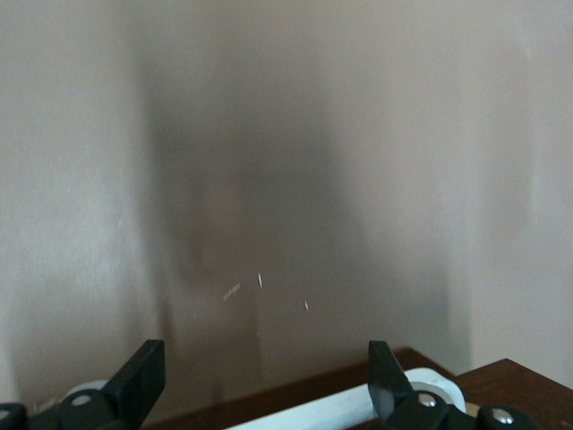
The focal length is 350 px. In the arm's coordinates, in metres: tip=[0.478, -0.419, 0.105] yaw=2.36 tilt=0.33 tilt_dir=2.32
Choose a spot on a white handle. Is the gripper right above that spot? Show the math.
White handle: at (340, 408)
Where the gripper would land: (229, 286)
Error right in the image ~ 0.042 m
Error up in the image ~ -0.045 m
Image right, in the arm's axes = (cos(yaw), sin(yaw)) = (cos(2.36), sin(2.36)) = (-0.710, 0.704)
Image up, in the arm's axes = (-sin(yaw), cos(yaw)) = (-0.704, -0.710)
Move = error right * image right + error up * image up = 0.042 * (-0.710, 0.704) + (-0.045) * (-0.704, -0.710) = (0.002, 0.062) m
Target = tip + move = (0.478, -0.419) + (0.002, 0.062) = (0.480, -0.357) m
Distance to move = sqrt(0.002**2 + 0.062**2) = 0.062 m
Lined up (within 0.02 m)? 0.062 >= 0.02, so no
